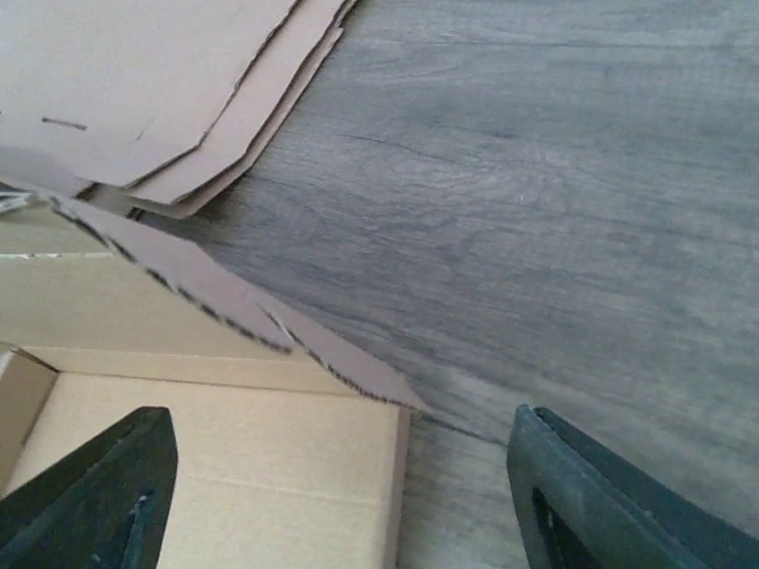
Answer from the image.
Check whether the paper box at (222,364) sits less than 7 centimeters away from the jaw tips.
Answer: no
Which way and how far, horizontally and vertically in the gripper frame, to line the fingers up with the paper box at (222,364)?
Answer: 4.9 centimeters left; 6.3 centimeters down
